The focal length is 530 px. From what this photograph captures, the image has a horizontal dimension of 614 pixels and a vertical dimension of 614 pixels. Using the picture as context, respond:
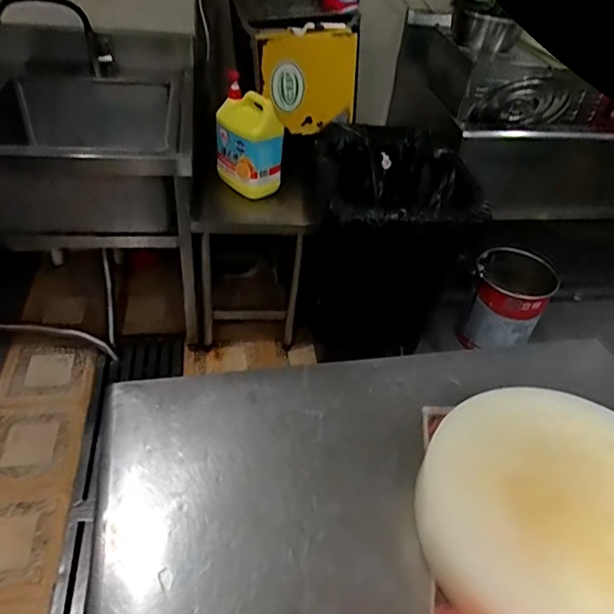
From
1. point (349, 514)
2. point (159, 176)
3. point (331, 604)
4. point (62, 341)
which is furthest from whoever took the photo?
point (62, 341)

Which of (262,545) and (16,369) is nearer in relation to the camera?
(262,545)

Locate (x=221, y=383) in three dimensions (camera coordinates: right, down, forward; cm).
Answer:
(-13.2, 11.8, 82.7)

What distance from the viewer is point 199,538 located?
0.653 metres

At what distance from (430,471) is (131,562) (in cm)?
38.6

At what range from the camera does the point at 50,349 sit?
1.761 m

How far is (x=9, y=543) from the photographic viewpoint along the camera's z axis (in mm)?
1370

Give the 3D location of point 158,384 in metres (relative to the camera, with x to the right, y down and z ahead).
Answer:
(-0.226, 0.117, 0.814)

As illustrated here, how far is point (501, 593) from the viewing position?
23.76 inches

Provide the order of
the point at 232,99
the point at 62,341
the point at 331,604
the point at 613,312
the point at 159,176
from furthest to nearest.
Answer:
the point at 613,312 > the point at 62,341 > the point at 232,99 > the point at 159,176 > the point at 331,604

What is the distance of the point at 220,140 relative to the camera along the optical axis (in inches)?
63.86

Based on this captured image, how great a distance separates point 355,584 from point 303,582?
0.202 feet

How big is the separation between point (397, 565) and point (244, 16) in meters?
1.676

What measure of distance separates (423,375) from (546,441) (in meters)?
0.226

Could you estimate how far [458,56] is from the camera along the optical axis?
73.60 inches

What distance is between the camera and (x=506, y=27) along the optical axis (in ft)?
6.053

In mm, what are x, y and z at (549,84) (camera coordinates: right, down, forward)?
(770, -704, 1694)

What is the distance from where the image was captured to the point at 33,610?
1.254 meters

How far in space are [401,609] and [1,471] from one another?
1312 mm

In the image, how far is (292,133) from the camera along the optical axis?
173.5 centimetres

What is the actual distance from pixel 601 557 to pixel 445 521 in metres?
0.174

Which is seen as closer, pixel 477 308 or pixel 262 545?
pixel 262 545

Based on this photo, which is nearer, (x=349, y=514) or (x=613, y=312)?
(x=349, y=514)
